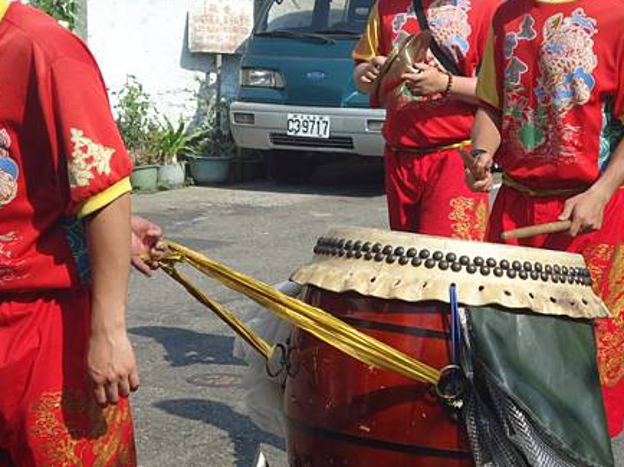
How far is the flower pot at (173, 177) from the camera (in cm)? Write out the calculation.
Edge pixels: (157, 175), (186, 175)
Actual size ≈ 24.5 cm
Size in the image = 186 − 157 = 29 px
Focal length ≈ 1490 px
Distance from the camera = focal length × actual size ÷ size in the image = 1490 × 24.5 ÷ 29 = 1258.8 cm
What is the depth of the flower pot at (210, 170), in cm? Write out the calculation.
Edge pixels: (189, 169), (230, 169)
Actual size ≈ 35.7 cm
Size in the image = 230 − 189 = 41 px
Distance from the camera = focal length × actual size ÷ size in the image = 1490 × 35.7 ÷ 41 = 1297.4 cm
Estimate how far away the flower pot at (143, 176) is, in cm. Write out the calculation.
Edge pixels: (131, 178), (158, 178)
Actual size ≈ 22.9 cm
Size in the image = 158 − 131 = 27 px
Distance from the camera = focal length × actual size ÷ size in the image = 1490 × 22.9 ÷ 27 = 1263.7 cm
